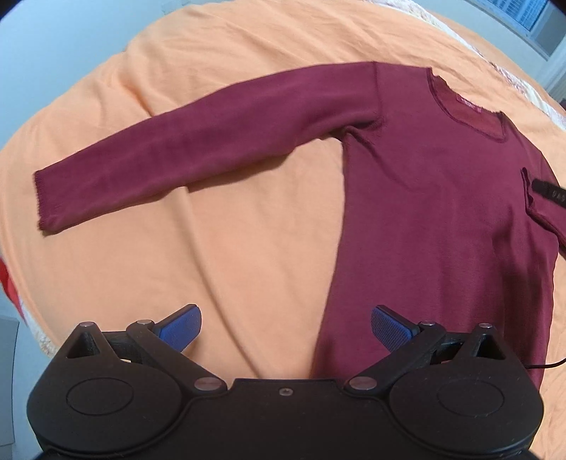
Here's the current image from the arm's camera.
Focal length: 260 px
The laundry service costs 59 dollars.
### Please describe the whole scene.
A maroon long-sleeved top is spread out on a peach-orange cloth, with one sleeve stretched out to the left. Two rounded black gripper parts with blue pads show along the bottom edge. Pale blue-grey surfaces can be seen around the corners.

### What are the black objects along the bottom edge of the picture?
They look like the black parts of the robot's gripper, with blue pads on them.

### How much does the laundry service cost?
59 dollars

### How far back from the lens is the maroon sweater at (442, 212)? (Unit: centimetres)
About 28.0 cm.

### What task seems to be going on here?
The robot seems to be handling or folding a piece of clothing that is laid out flat.

